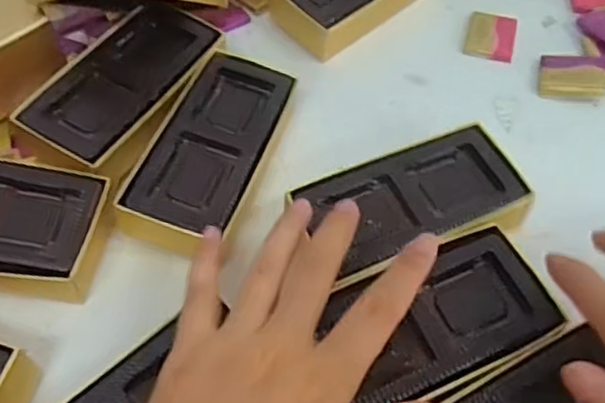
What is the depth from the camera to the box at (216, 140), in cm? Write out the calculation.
Edge pixels: (253, 60), (158, 246)
Physical span parallel to the image plane: about 11.3 cm
Span in pixels = sqrt((253 - 158)^2 + (246 - 60)^2) = 209 px
Focal length: about 630 px
Depth = focal length * physical span / span in pixels = 630 * 11.3 / 209 = 34.1 cm
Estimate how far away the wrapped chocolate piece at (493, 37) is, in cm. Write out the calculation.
Edge pixels: (466, 31), (515, 41)
Physical span parallel to the image plane: about 3.4 cm
Span in pixels = sqrt((515 - 466)^2 + (41 - 31)^2) = 50 px
Depth = focal length * physical span / span in pixels = 630 * 3.4 / 50 = 42.8 cm
